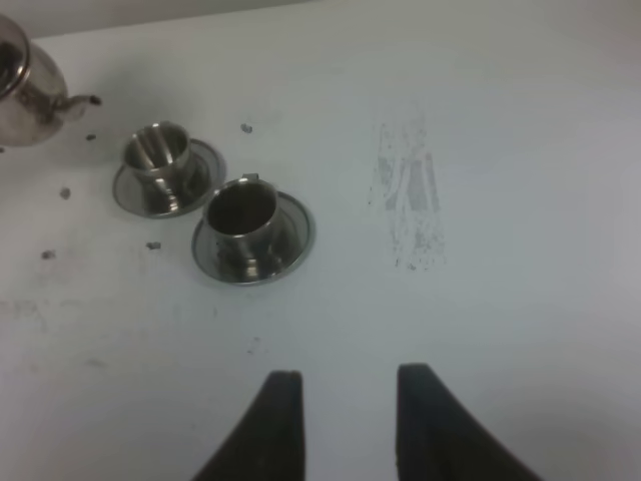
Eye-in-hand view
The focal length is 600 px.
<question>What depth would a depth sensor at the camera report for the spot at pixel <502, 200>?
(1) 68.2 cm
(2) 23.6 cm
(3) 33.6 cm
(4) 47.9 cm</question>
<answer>(4) 47.9 cm</answer>
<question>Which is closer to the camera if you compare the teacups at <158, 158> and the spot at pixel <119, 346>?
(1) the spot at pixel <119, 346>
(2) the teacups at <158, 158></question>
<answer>(1) the spot at pixel <119, 346></answer>
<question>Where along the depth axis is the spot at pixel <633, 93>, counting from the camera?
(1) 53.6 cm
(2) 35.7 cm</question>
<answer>(1) 53.6 cm</answer>
